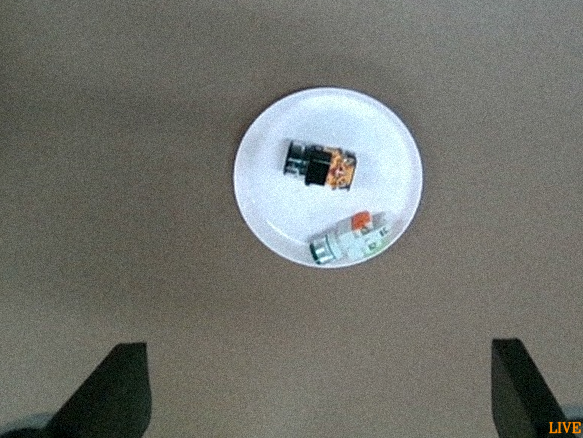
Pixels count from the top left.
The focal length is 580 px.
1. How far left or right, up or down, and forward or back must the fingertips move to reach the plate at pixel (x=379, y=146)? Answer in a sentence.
The gripper-frame move from the fingertips to the plate at pixel (x=379, y=146) is 36 millimeters to the right, 4 millimeters up and 415 millimeters forward.
